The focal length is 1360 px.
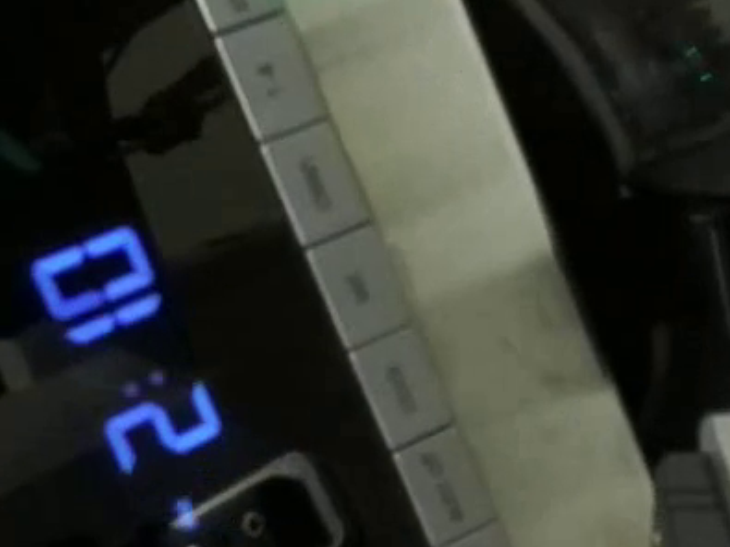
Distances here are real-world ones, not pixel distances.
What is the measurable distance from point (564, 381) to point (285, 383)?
52 millimetres

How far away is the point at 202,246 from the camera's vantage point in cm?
19.7

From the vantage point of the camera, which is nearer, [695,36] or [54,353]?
[54,353]

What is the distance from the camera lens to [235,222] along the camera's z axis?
0.199m

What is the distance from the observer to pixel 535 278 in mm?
224

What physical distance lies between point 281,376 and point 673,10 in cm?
12.9

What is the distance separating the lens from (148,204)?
194 millimetres

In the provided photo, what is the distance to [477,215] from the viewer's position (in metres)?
0.220

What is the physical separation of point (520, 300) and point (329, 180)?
40 millimetres

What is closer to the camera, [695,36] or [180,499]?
[180,499]

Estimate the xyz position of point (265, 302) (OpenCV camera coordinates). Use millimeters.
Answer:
(-14, 4, 200)

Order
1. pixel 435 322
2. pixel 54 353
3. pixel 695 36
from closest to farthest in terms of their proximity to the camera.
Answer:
pixel 54 353 < pixel 435 322 < pixel 695 36

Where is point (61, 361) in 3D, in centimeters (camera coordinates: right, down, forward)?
(-4.0, 1.2, 18.7)

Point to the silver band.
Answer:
(444, 158)

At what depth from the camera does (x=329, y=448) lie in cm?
20.3

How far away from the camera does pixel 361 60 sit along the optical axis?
0.696 feet

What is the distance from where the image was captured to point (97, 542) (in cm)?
18.6

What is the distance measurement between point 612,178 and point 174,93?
0.096 m
